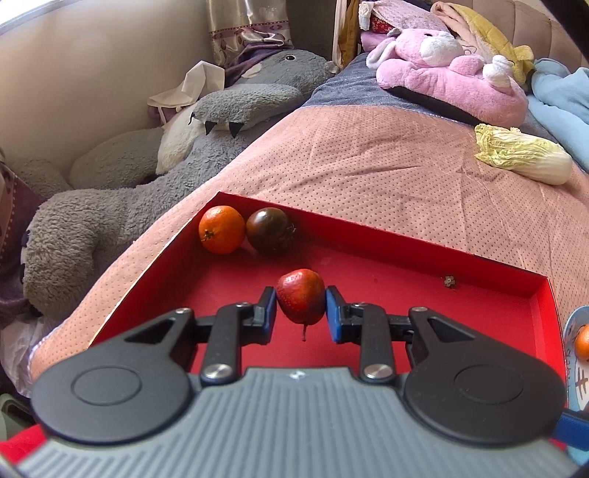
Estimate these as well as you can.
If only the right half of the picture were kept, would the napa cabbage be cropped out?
no
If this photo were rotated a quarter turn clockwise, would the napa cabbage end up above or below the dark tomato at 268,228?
below
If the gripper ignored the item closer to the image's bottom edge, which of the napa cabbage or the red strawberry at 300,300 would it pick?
the napa cabbage
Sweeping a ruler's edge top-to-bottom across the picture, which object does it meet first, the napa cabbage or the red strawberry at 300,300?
the napa cabbage
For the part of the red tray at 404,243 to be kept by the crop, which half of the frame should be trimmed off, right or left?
left
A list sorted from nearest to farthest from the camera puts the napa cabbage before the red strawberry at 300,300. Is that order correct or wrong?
wrong
